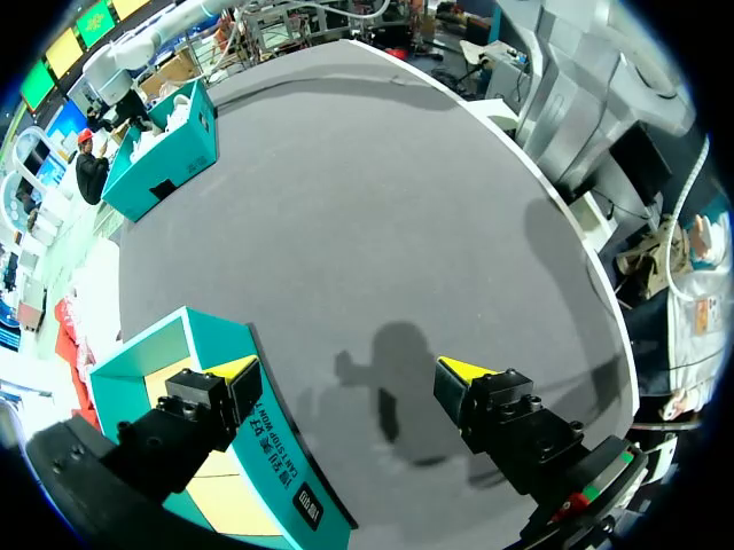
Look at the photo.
> Along the viewing direction, how far away is pixel (323, 219) in centimetres?
37.8
> What's the distance to pixel (247, 272) from the camera position in centimetres?
36.0
> Which has the larger depth value, pixel (219, 112) or pixel (439, 211)?
pixel (219, 112)
> Find the depth of pixel (321, 391). Measure in centimetres.
29.5
> From this vantage point, how far off is pixel (561, 236) in centimetres?
34.0
> Judging from the image, how far is pixel (439, 211) from pixel (470, 244) in centimetres?
7.4
> What is the distance between the camera and pixel (470, 244) in centimetres?
34.7
> Report the point-to-point distance between pixel (561, 236) and pixel (247, 272). Measure in centimetres.
57.2
